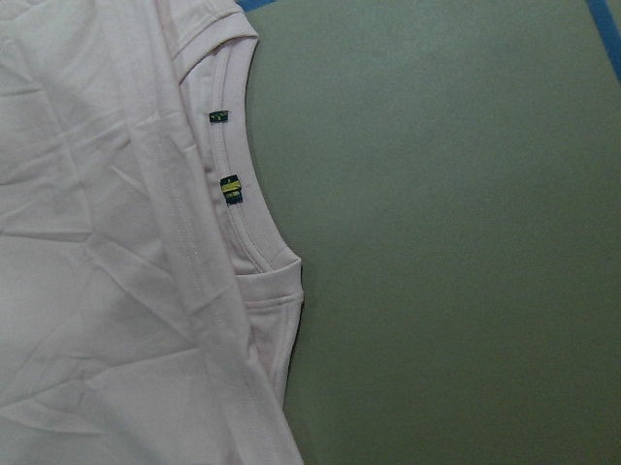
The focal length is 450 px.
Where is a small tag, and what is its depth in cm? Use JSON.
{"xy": [229, 184], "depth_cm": 28.2}
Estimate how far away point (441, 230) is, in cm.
25.6
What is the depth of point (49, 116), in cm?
31.4
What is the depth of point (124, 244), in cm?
28.9
